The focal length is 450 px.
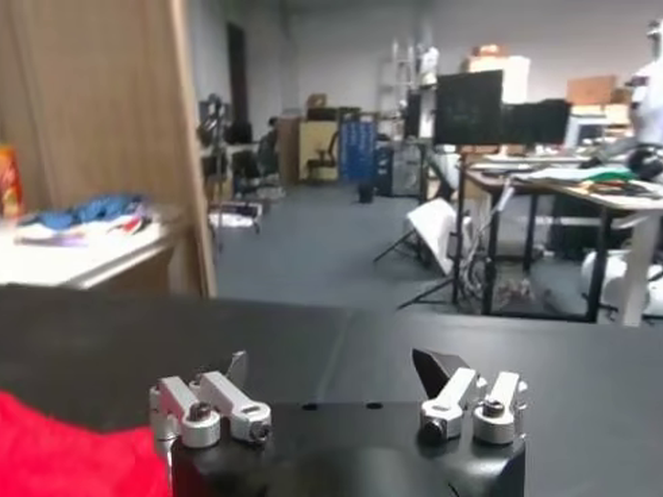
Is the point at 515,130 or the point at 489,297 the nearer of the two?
the point at 489,297

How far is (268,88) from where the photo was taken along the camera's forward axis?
7089 millimetres

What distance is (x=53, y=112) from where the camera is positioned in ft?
4.528

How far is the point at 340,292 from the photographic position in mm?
2828

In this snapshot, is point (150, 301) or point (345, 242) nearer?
point (150, 301)

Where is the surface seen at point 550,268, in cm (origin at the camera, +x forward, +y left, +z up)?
(317.9, -153.2, -13.9)

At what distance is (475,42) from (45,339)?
7.261 m

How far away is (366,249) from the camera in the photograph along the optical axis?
12.250 ft

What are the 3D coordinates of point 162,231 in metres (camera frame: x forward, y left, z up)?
(1.115, 0.431, 0.043)

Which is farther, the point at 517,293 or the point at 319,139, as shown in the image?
the point at 319,139

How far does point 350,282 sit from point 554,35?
18.023 ft

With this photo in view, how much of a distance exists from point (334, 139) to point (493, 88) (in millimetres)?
5434

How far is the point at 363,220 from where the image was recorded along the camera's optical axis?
475.2 cm

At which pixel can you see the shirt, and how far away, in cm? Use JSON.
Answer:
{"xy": [24, 453], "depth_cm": 31.0}

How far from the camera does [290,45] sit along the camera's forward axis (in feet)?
22.755

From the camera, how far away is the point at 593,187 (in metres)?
1.512

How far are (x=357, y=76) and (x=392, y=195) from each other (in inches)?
82.17

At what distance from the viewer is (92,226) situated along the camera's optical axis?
959 mm
